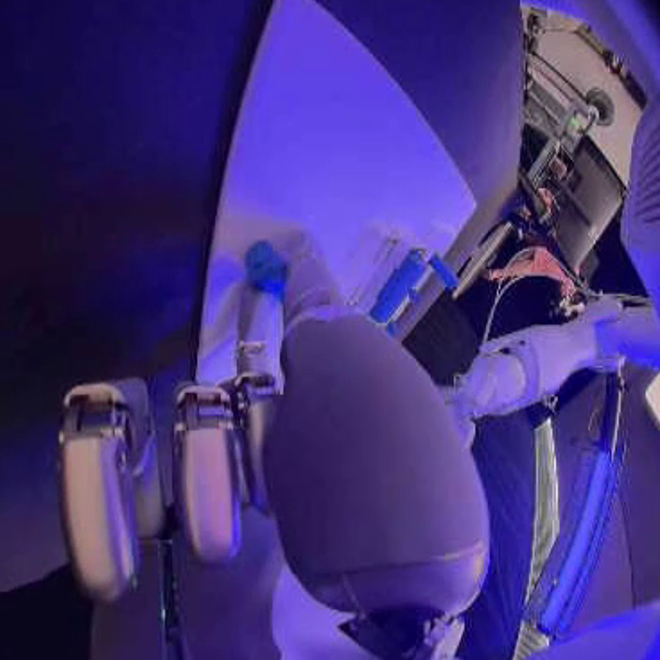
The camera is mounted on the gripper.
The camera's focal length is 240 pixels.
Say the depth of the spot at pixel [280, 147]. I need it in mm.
80 millimeters.
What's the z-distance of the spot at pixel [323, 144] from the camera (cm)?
9.2 centimeters.
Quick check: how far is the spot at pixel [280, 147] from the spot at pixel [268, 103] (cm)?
1.6 centimeters.
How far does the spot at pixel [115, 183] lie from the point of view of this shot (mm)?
47 millimeters.
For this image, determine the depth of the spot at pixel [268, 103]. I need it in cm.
6.5 centimeters.
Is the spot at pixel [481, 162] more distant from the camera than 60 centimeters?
No.
